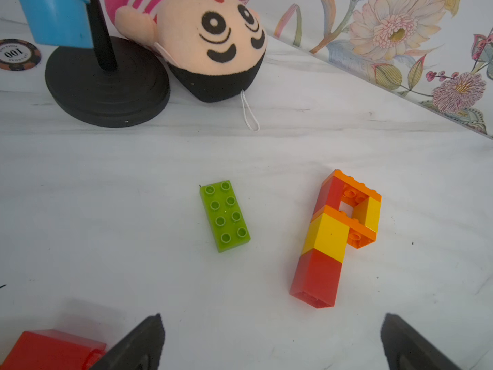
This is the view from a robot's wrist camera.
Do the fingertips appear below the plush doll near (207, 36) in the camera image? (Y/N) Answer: Y.
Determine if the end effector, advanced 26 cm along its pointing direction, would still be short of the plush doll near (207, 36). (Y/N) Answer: N
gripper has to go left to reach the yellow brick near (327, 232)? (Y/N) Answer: N
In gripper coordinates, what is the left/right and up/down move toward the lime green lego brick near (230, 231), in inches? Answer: To center the lime green lego brick near (230, 231) on the tool axis, the gripper moves 1.6 in to the left and 1.4 in down.
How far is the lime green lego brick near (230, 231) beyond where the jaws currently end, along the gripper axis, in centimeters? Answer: Only counting the approach direction, the lime green lego brick near (230, 231) is forward of the fingertip plane by 12.0 cm.
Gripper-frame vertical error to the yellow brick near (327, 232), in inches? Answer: The up/down offset of the yellow brick near (327, 232) from the tool axis, in gripper coordinates, is 1.6 in down.
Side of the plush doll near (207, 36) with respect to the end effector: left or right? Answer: Relative to the end effector, the plush doll near (207, 36) falls on the left.
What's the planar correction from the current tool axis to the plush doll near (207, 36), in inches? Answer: Aligning the claw with the plush doll near (207, 36) in the gripper frame takes 2.4 in to the left and 4.7 in up.
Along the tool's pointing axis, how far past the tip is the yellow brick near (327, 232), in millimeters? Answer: Along where the gripper points, the separation between its tips and the yellow brick near (327, 232) is 126 mm.
